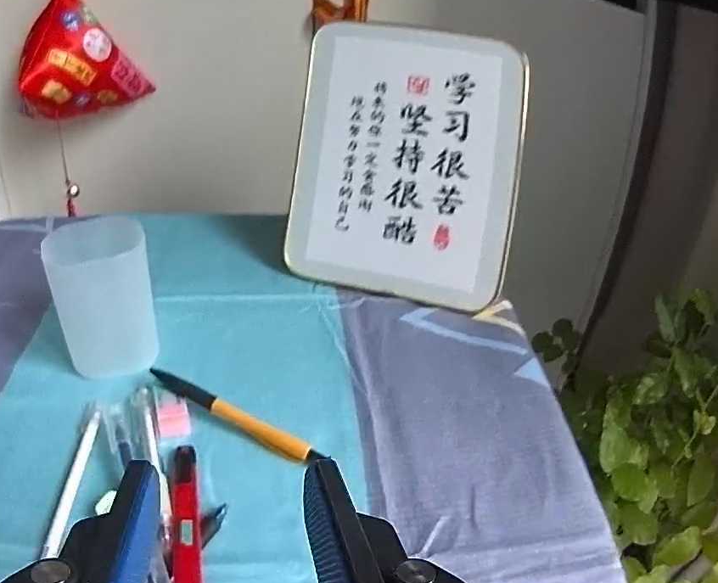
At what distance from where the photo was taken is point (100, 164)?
72.7 cm

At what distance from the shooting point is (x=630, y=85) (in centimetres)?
72.3

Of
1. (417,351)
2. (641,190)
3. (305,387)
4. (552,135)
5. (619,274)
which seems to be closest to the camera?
(305,387)

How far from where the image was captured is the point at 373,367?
0.38m

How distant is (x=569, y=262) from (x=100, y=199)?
2.648 feet

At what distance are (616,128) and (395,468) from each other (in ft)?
2.38

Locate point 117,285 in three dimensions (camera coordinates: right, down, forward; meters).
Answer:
(-0.149, -0.005, 0.302)

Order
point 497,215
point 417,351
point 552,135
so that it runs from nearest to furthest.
point 417,351 < point 497,215 < point 552,135

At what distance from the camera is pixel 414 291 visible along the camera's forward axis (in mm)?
450

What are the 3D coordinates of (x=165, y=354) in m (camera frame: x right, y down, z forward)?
(-0.141, 0.046, 0.363)

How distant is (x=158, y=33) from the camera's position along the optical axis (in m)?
0.64

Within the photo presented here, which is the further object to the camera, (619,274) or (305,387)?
(619,274)

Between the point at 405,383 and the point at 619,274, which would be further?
the point at 619,274

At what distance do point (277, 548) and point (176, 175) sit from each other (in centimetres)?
64.3

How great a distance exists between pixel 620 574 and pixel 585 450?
373 millimetres

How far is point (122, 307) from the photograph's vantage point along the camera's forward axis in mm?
312

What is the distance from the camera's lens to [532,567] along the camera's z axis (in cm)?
24.5

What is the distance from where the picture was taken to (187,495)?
0.25 m

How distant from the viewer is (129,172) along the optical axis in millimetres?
740

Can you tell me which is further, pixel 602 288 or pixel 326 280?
pixel 602 288

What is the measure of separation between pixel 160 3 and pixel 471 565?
2.407 feet

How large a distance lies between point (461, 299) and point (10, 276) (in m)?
0.43

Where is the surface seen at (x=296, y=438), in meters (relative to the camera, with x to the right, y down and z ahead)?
(-0.035, 0.086, 0.296)
